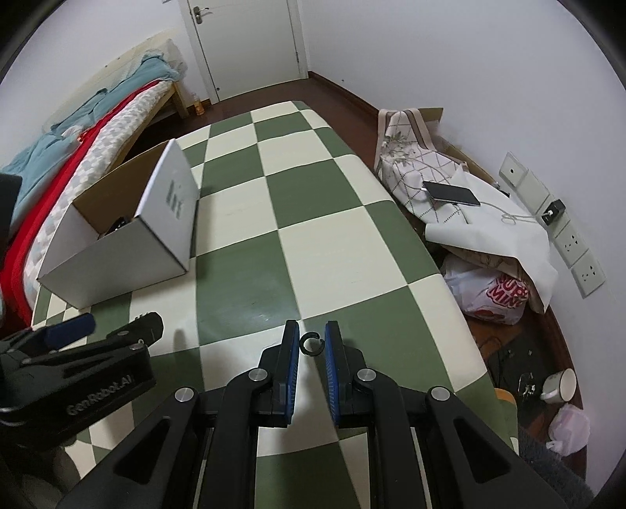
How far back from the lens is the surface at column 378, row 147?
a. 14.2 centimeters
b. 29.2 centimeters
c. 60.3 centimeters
c. 60.3 centimeters
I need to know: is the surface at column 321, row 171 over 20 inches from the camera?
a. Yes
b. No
b. No
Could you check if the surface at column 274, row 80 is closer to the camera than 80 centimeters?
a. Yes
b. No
b. No
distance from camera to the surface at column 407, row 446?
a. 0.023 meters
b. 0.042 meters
b. 0.042 meters
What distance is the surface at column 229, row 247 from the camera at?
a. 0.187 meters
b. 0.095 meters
a. 0.187 meters
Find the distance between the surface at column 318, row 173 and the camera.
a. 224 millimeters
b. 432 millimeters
a. 224 millimeters
